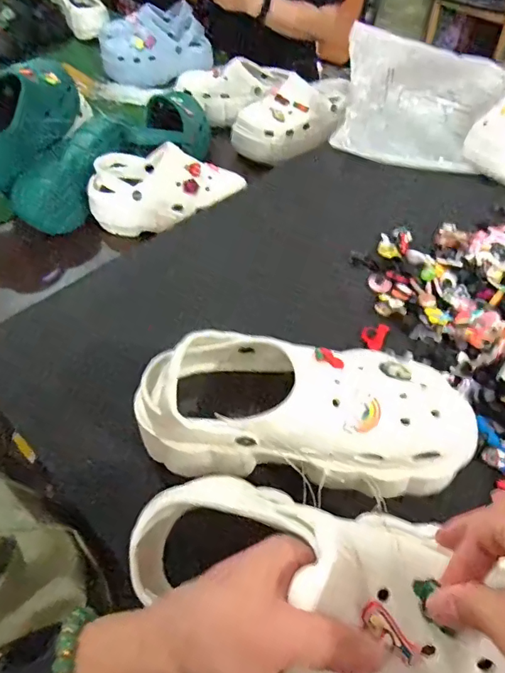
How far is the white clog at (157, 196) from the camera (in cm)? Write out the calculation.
Edges: (88, 208), (244, 179)
Real size ≈ 25.2 cm
Size in the image = √((244 − 88)² + (208 − 179)²) = 159 px
Focal length ≈ 490 px
Depth = focal length × real size ÷ size in the image = 490 × 25.2 ÷ 159 = 77.7 cm
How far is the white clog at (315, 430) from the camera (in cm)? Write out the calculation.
Edges: (134, 396), (477, 434)
Real size ≈ 28.4 cm
Size in the image = √((477 − 134)² + (434 − 396)²) = 345 px
Depth = focal length × real size ÷ size in the image = 490 × 28.4 ÷ 345 = 40.3 cm
